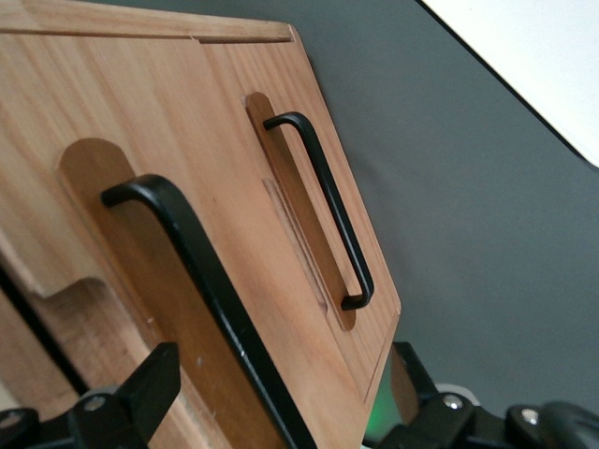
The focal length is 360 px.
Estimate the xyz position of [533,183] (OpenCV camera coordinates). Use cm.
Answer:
(21.0, -3.8, 32.6)

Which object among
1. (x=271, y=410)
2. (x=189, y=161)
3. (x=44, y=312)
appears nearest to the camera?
(x=44, y=312)

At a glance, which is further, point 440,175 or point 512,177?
point 440,175

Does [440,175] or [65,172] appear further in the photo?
[440,175]

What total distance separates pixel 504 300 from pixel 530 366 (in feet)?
0.300

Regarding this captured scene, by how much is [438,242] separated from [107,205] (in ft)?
1.099

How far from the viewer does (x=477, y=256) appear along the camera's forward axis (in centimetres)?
37.8

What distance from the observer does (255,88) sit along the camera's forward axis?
26.7 centimetres

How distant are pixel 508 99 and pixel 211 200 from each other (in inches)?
10.55

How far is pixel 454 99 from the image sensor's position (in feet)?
1.063

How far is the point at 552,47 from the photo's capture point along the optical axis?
0.911 feet

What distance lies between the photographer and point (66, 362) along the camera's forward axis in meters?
0.129

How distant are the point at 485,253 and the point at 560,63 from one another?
183mm

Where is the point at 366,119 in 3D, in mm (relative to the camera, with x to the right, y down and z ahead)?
(63, -107, 365)

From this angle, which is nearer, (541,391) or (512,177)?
(512,177)

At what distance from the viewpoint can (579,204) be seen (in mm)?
318

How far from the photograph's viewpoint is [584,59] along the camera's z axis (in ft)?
0.897

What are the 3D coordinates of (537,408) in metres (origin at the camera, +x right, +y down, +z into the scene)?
(0.059, 0.046, 0.089)

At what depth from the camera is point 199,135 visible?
20.4cm

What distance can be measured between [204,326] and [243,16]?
0.328 meters

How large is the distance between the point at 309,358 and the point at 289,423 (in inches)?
3.63

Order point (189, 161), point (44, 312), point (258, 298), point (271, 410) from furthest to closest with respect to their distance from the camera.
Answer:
point (258, 298), point (189, 161), point (271, 410), point (44, 312)

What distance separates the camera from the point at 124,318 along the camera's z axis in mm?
142
